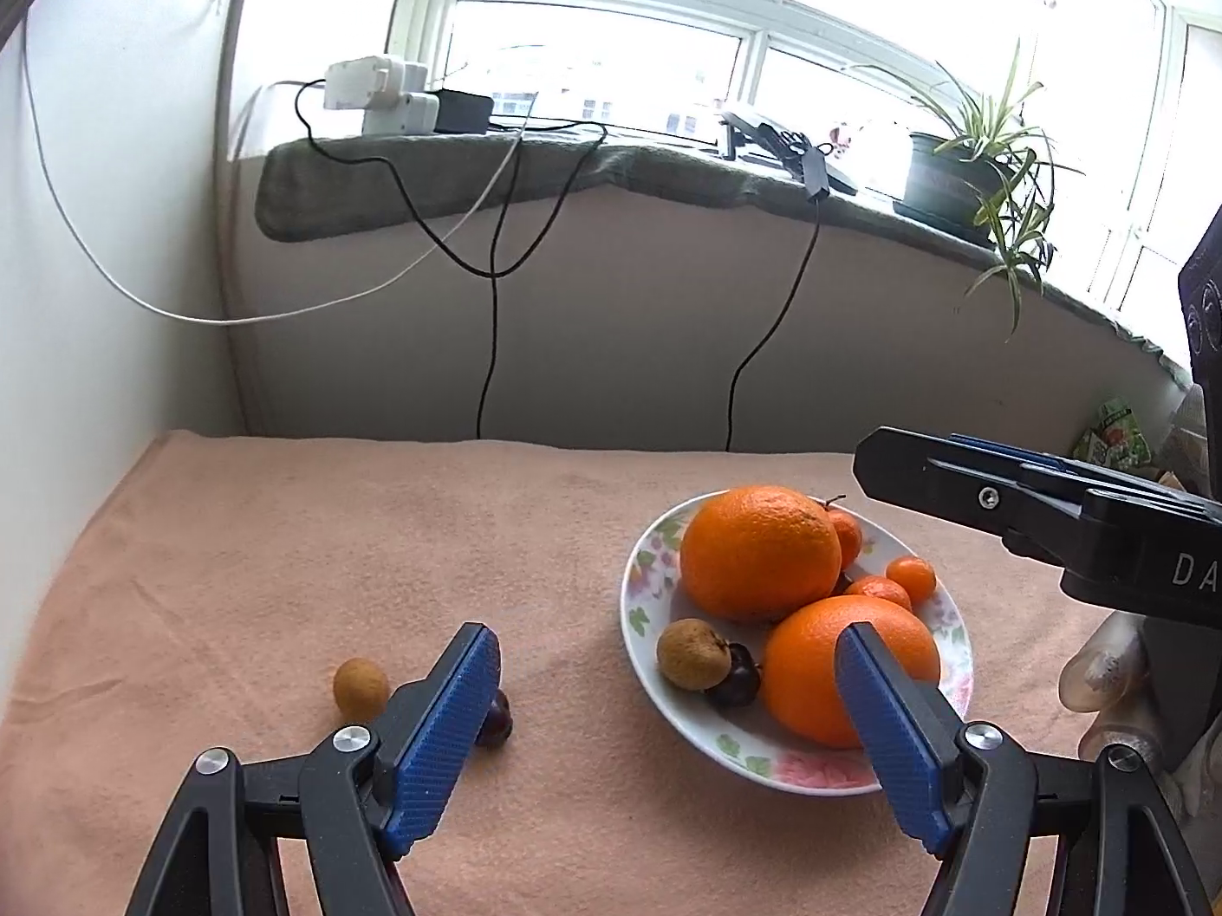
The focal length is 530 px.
**Question:** To land on the cloth @ (602, 883), should the small round brown fruit @ (694, 656) move up or down on screen? Return JSON.
**Answer:** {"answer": "down"}

**Question:** is a 0.06 metres opening between the fingers too small for the small round brown fruit @ (694, 656)? Return JSON.
**Answer:** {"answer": false}

